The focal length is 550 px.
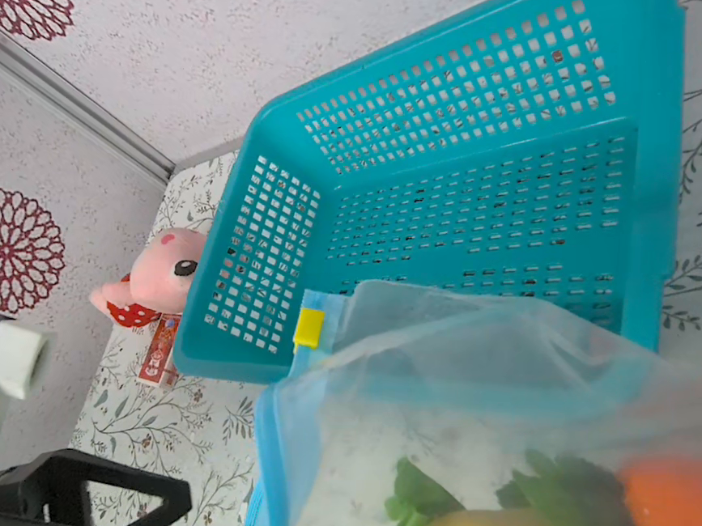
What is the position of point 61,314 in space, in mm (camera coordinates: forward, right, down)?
(784, -451, 74)

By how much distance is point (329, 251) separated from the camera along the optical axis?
1.772 feet

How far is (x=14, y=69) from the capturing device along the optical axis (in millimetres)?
740

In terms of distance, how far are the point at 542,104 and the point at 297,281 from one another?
256 millimetres

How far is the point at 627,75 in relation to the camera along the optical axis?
38.7 cm

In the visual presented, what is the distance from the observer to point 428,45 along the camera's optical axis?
0.414 m

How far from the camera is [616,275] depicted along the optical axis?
36.6 cm

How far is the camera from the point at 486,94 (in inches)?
17.14

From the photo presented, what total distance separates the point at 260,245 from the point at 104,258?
45.8cm

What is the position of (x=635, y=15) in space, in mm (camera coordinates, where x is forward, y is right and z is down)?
(350, 163, -135)

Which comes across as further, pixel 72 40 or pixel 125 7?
pixel 72 40

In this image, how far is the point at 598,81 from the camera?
1.311 ft

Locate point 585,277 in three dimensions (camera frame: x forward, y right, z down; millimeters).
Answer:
(378, 148, 9)

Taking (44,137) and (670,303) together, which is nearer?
(670,303)

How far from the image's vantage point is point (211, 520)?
18.86 inches

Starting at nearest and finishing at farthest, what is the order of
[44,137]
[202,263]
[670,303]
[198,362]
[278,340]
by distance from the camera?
1. [670,303]
2. [198,362]
3. [202,263]
4. [278,340]
5. [44,137]

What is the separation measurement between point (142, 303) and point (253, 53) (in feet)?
1.035

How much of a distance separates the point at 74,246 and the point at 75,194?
3.09 inches

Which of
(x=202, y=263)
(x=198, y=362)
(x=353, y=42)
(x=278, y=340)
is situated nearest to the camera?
(x=198, y=362)

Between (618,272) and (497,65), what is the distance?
15.9cm

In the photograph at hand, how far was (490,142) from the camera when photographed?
468 millimetres

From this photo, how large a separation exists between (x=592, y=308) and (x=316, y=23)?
41.2 cm

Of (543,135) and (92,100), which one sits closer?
(543,135)
